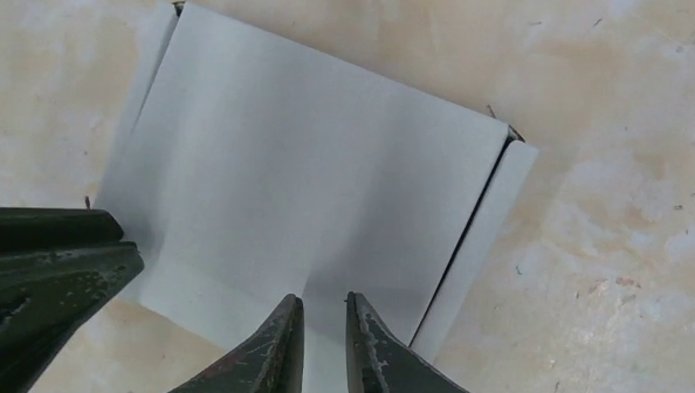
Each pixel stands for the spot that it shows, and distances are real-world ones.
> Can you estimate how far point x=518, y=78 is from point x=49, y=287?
0.158m
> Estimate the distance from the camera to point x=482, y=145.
0.151m
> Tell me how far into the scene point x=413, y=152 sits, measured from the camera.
0.155m
